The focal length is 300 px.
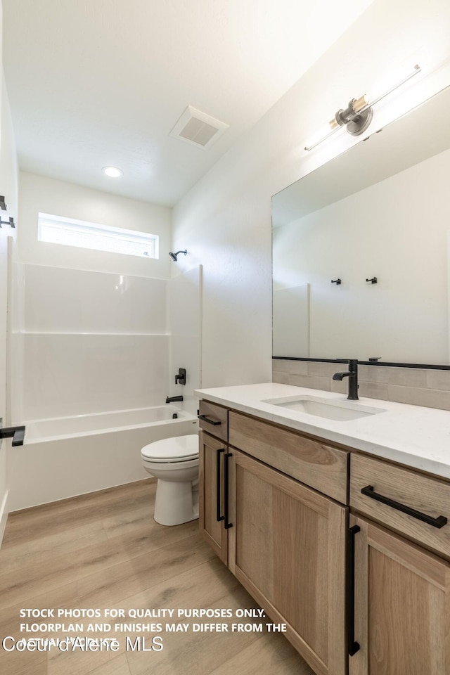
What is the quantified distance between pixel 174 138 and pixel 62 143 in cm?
91

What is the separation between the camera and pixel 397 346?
1.30 metres

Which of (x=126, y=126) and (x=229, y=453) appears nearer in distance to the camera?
(x=229, y=453)

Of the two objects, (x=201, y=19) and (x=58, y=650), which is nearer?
(x=58, y=650)

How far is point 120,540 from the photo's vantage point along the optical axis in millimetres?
1744

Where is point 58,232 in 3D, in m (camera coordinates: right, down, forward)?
(-1.68, -1.06, 3.03)

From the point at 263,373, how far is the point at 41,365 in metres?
2.08

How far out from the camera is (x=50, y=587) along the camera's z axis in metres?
1.41

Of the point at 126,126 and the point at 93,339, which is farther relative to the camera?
the point at 93,339

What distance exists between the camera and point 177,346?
3250 millimetres

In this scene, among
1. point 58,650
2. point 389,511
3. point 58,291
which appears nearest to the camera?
point 389,511

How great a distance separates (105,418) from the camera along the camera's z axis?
2.97m

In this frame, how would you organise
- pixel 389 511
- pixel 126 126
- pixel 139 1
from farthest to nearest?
pixel 126 126, pixel 139 1, pixel 389 511

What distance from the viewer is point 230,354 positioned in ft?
7.70

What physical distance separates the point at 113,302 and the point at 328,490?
2849mm

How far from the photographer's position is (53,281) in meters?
2.88

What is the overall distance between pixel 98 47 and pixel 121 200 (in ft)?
5.67

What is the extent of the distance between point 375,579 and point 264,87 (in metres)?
2.39

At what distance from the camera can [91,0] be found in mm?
1375

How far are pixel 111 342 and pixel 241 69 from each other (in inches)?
96.9

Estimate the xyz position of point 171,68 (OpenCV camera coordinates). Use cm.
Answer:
(-30, -153, 171)

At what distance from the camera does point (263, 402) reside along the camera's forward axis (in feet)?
4.40

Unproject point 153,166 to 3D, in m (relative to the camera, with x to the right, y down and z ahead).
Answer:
(-0.64, -1.53, 2.69)
